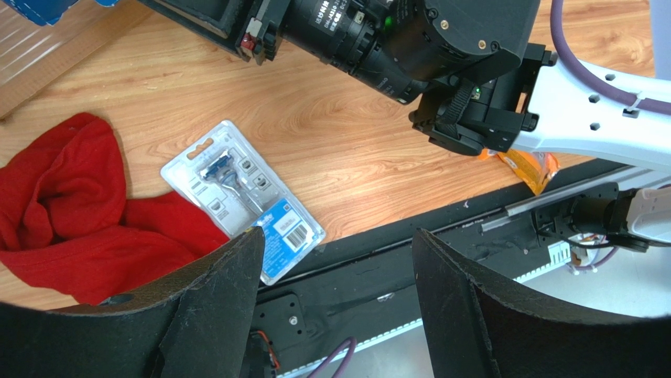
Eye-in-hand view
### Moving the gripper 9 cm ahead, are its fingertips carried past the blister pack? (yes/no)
no

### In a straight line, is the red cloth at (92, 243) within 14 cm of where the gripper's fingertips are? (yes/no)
no

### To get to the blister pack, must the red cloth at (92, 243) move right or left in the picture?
right

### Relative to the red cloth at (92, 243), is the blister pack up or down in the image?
up

